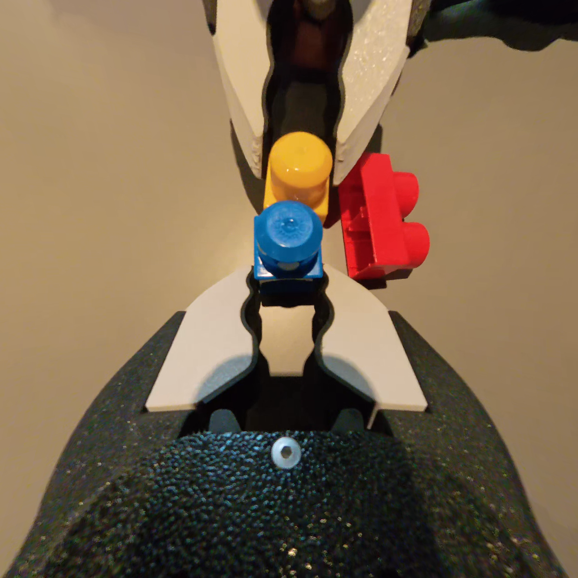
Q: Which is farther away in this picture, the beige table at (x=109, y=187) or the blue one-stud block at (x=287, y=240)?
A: The beige table
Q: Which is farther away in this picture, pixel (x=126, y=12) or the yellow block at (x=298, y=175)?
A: Pixel (x=126, y=12)
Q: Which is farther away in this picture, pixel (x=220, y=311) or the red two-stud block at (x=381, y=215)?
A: The red two-stud block at (x=381, y=215)
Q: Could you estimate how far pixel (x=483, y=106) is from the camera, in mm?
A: 182 millimetres
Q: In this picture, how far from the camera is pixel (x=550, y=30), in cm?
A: 20.1 centimetres
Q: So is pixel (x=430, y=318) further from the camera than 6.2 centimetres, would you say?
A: Yes
